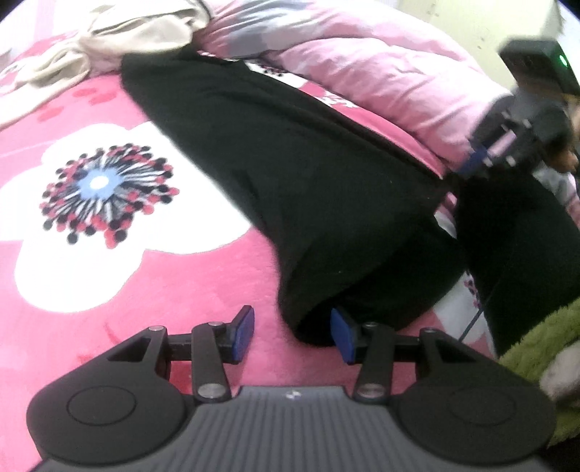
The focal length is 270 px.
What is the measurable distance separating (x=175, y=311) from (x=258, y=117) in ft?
0.750

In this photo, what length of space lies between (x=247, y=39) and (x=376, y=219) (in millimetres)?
451

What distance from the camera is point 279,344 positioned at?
14.8cm

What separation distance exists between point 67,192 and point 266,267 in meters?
0.183

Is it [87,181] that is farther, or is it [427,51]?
[427,51]

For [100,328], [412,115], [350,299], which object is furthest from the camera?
[412,115]

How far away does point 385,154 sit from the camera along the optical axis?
0.279 metres

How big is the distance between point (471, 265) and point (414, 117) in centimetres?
23.7

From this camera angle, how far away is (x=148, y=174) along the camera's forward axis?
196mm

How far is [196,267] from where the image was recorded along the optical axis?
6.39 inches

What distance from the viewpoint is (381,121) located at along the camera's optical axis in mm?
372

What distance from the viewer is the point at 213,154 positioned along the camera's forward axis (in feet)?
0.735

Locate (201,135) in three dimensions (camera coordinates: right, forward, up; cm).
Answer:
(-9.1, 23.5, 11.1)

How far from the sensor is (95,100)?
0.858ft

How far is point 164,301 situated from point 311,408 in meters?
0.120

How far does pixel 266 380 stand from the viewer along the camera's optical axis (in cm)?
13.3

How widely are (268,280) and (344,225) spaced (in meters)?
0.072

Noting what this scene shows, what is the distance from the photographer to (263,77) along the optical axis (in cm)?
35.5

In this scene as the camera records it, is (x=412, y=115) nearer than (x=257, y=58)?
Yes

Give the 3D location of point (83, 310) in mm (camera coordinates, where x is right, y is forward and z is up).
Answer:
(-127, 122, -37)

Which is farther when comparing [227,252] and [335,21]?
[335,21]

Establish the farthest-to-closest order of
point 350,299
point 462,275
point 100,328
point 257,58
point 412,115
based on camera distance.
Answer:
point 257,58
point 412,115
point 462,275
point 350,299
point 100,328

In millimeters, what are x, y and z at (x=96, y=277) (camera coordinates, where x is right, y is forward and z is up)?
(-126, 137, -18)
